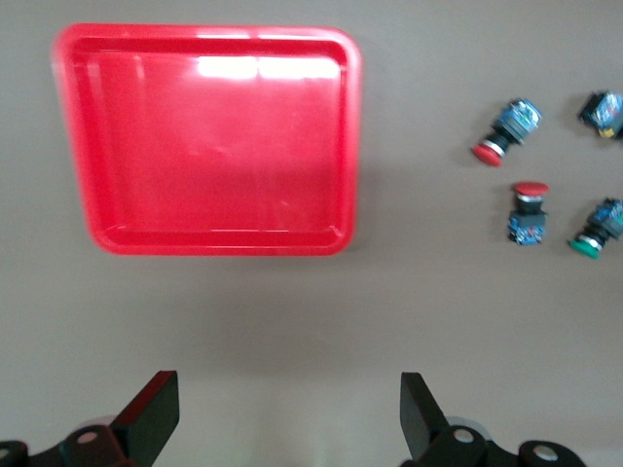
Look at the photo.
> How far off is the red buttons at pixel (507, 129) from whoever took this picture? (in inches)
Approximately 17.5 in
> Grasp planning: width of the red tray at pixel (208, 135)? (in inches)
Approximately 13.1 in
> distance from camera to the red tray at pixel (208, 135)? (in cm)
Approximately 46.2 cm
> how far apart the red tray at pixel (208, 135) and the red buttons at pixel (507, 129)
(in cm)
Approximately 35.9 cm
